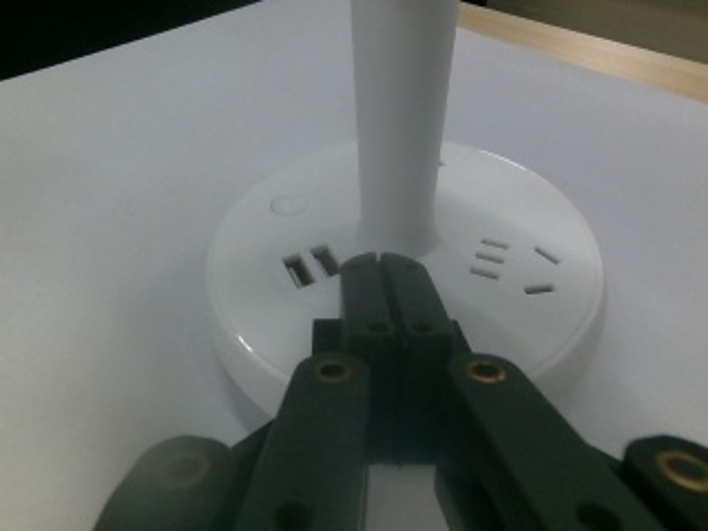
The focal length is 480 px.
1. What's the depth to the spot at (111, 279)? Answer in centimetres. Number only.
17.7
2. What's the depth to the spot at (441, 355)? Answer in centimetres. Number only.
7.7
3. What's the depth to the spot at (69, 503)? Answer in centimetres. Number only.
11.9
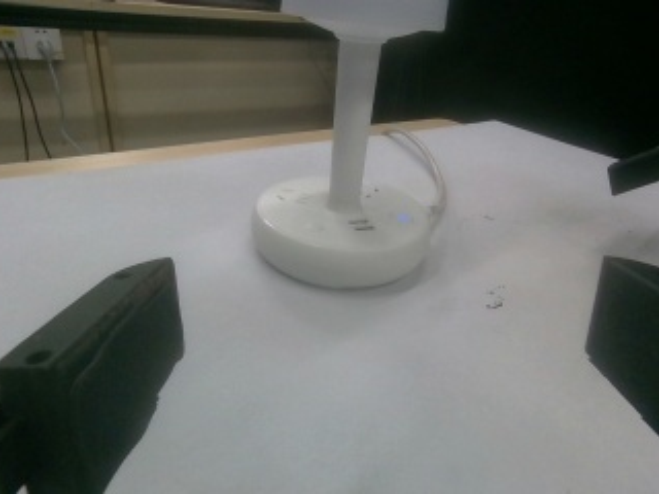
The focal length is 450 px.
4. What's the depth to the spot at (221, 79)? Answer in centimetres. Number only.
155.1
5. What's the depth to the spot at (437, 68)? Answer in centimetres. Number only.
109.2
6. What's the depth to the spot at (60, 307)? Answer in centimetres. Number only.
23.5
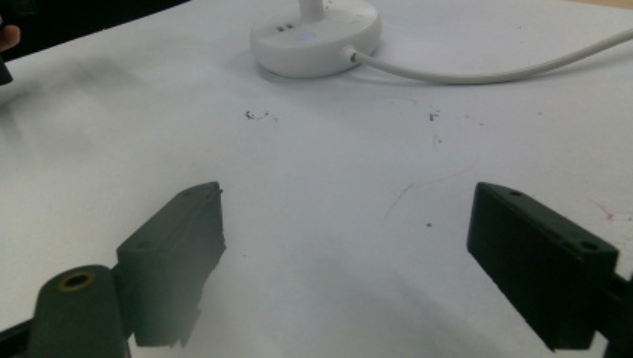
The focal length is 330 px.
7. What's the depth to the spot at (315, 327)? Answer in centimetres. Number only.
12.8
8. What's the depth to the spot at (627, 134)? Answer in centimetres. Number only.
17.5
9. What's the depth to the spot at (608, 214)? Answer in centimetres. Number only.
14.4
